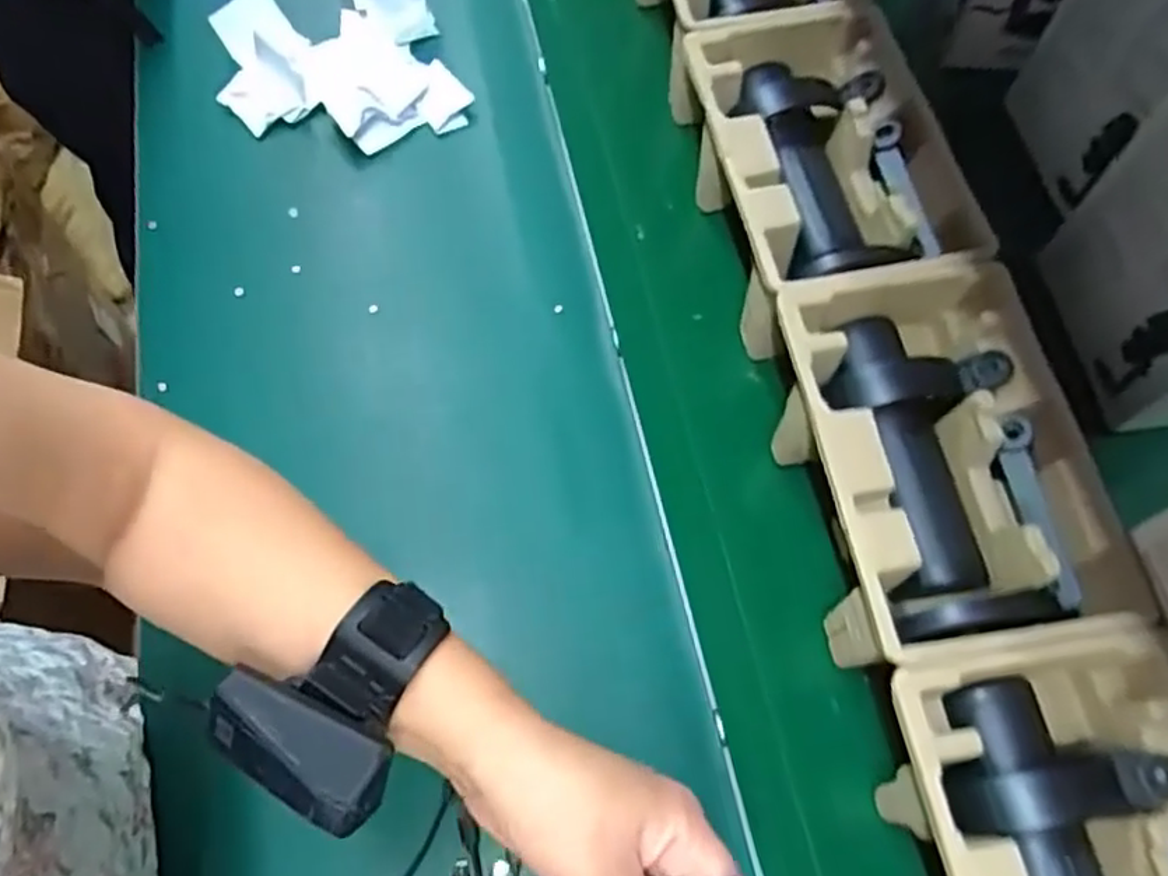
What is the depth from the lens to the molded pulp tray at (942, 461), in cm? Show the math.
Opposite edges: (893, 267), (995, 637)
Real size across the line of sight ≈ 23.4 cm
Size in pixels = √((995 - 893)² + (637 - 267)²) = 384 px
Focal length ≈ 820 px
Depth = focal length · real size / size in pixels = 820 · 23.4 / 384 = 50.0 cm
